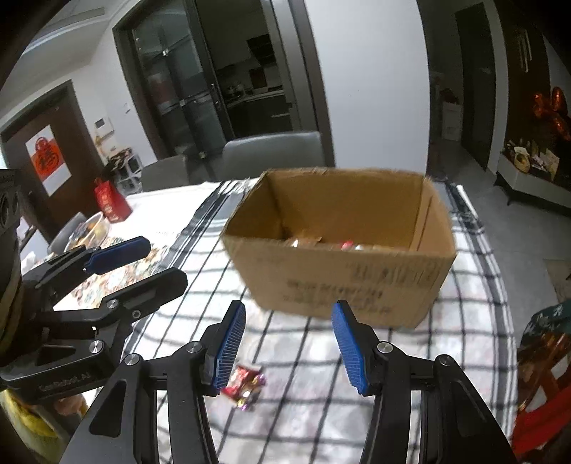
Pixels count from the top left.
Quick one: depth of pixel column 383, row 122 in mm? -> 1027 millimetres.
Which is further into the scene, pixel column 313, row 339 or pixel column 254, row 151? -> Pixel column 254, row 151.
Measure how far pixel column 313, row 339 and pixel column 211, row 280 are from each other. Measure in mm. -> 221 millimetres.
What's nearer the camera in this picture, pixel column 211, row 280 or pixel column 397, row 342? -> Pixel column 397, row 342.
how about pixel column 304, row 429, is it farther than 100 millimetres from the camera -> Yes.
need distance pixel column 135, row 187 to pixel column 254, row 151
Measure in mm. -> 1755 millimetres.
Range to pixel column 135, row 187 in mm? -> 1706 millimetres.
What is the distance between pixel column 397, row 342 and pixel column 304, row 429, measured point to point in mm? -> 162 millimetres.
